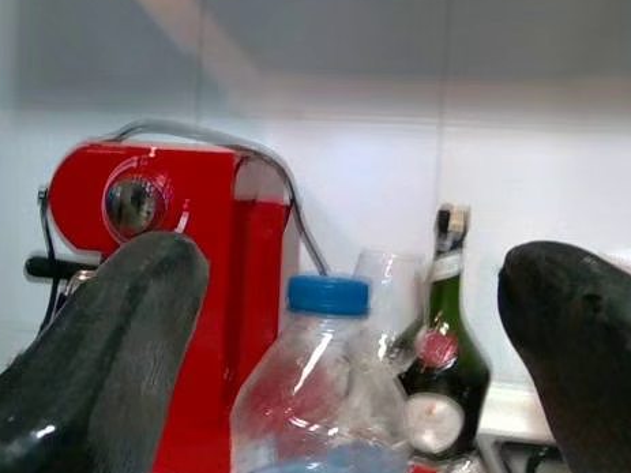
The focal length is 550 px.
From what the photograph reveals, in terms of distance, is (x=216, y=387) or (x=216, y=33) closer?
(x=216, y=387)

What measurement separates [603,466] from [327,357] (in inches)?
4.91

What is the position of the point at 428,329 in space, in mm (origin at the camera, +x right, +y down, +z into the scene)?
(107, 88, 530)

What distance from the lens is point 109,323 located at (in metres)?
0.065

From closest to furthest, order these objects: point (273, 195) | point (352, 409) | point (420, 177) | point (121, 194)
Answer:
point (352, 409) < point (121, 194) < point (273, 195) < point (420, 177)

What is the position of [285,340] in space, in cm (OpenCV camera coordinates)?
(-1.1, 3.7, 20.1)

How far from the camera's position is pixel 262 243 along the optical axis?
1.590 feet

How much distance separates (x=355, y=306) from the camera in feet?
0.632

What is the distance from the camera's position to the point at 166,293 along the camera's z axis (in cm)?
7.9

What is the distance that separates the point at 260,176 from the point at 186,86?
24.0cm

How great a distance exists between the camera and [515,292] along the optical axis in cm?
9.3

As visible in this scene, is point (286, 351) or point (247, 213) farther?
point (247, 213)

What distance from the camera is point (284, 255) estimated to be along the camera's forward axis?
0.502m

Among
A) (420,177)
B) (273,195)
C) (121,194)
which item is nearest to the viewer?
(121,194)

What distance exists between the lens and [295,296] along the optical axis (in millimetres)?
196

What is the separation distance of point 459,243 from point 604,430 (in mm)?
488

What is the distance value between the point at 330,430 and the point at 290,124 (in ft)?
1.682

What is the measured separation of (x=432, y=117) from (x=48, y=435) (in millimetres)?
631

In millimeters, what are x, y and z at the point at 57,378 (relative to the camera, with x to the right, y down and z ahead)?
(-27, 15, 58)

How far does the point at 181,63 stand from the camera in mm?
668

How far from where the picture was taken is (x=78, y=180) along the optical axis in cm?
45.6

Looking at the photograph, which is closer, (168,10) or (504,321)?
(504,321)
